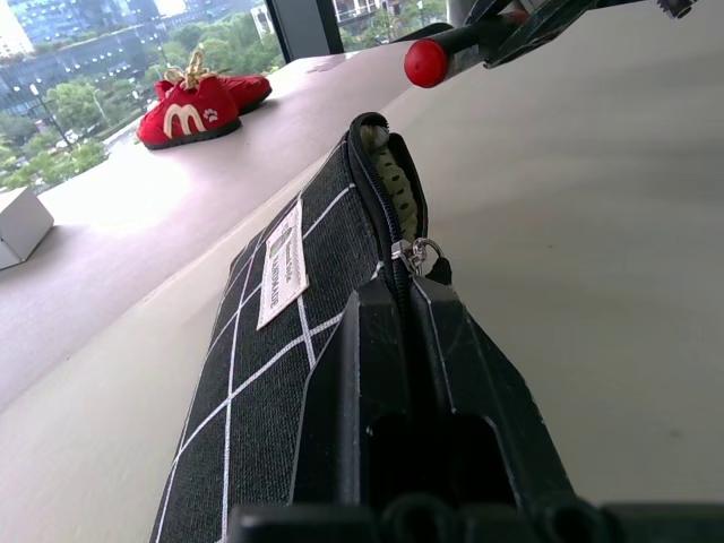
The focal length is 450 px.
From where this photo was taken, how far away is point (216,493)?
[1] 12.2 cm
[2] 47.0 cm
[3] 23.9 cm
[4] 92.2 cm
1
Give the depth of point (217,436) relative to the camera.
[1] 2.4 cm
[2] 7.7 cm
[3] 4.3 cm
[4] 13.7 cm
4
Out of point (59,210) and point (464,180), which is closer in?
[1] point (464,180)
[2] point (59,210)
1
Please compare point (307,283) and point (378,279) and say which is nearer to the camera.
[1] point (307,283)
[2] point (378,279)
2
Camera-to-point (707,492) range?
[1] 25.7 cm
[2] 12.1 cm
2
